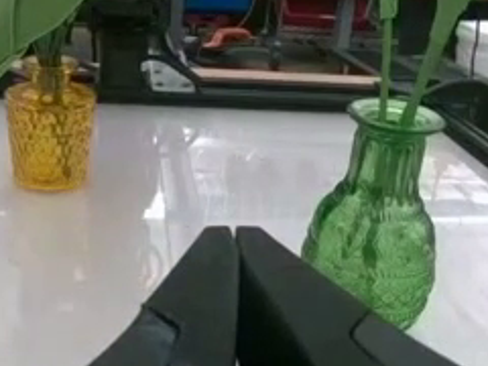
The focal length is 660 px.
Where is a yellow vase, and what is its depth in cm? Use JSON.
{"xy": [51, 102], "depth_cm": 51.1}
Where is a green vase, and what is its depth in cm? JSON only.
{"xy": [371, 245], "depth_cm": 35.3}
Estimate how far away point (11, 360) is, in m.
0.34
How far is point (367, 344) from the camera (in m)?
0.07
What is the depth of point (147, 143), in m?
0.64
